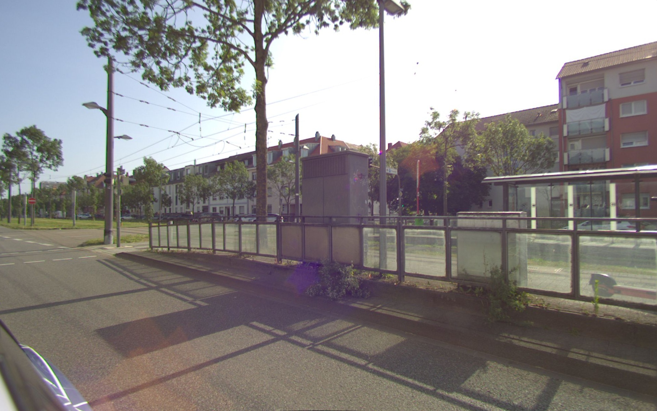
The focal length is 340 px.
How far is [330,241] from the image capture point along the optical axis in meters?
6.01

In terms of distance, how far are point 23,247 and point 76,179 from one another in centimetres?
6458

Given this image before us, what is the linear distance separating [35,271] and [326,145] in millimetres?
49973

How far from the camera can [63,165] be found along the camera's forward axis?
117ft

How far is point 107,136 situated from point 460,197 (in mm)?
34878

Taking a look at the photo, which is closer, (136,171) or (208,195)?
(136,171)

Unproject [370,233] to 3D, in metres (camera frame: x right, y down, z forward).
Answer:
(0.76, 0.46, 5.55)

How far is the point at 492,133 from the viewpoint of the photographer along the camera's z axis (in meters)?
25.6

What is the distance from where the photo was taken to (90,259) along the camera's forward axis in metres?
11.1

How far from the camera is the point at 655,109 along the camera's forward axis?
28535 millimetres

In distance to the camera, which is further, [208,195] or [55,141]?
[208,195]

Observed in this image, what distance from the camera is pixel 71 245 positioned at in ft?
53.5

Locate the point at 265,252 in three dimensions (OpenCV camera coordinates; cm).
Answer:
(-125, 100, 735)

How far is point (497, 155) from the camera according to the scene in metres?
25.6

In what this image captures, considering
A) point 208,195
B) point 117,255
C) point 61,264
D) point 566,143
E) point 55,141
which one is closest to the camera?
point 61,264

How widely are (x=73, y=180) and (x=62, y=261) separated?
72348mm

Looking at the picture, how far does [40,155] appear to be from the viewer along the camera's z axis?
35.2 metres

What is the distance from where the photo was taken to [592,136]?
32.2 meters

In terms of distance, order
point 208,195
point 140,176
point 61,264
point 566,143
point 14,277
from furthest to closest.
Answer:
1. point 208,195
2. point 140,176
3. point 566,143
4. point 61,264
5. point 14,277

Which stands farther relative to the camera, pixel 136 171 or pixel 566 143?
pixel 136 171

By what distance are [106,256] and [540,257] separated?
12803 mm

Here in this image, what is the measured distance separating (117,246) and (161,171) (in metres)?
30.9

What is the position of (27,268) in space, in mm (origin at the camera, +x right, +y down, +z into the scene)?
(-8110, 1705, 9356)
